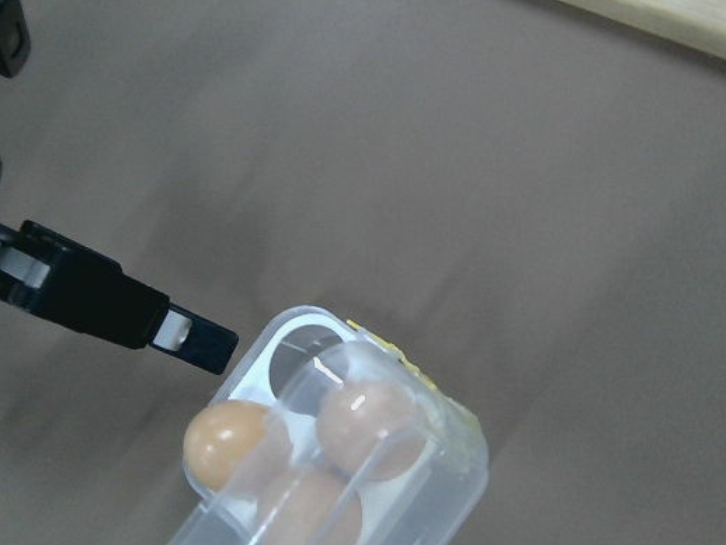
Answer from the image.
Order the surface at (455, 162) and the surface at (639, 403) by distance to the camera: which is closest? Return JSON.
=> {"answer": "surface at (639, 403)"}
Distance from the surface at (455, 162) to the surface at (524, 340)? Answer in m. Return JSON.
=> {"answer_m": 0.105}
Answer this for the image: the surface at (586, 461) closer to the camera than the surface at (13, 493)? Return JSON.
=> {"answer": true}
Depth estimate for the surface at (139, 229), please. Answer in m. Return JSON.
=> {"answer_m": 0.414}
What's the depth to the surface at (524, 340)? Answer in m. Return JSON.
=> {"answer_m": 0.300}
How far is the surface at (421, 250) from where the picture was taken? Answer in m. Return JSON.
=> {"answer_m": 0.336}
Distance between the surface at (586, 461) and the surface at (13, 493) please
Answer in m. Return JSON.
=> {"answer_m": 0.319}
